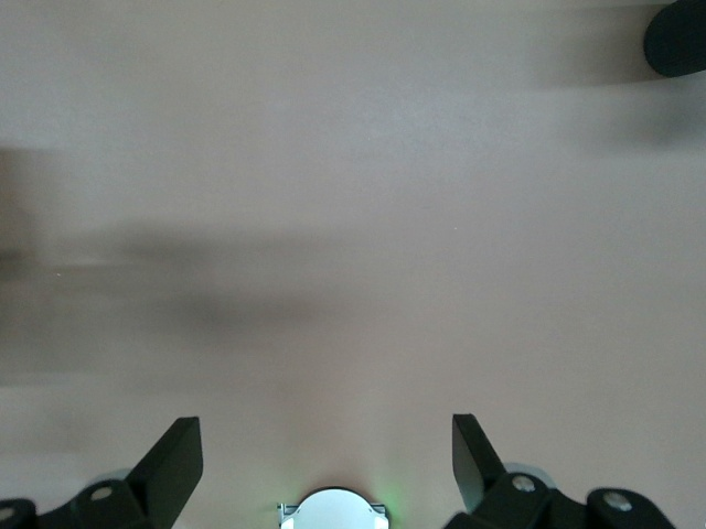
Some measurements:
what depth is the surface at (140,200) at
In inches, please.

25.1 in

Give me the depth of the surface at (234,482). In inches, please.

29.6 in

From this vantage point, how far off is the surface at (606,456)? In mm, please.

739 mm

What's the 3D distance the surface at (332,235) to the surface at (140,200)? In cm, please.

29.3 cm

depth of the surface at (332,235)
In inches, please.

25.6 in

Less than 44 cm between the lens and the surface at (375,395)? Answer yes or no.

no

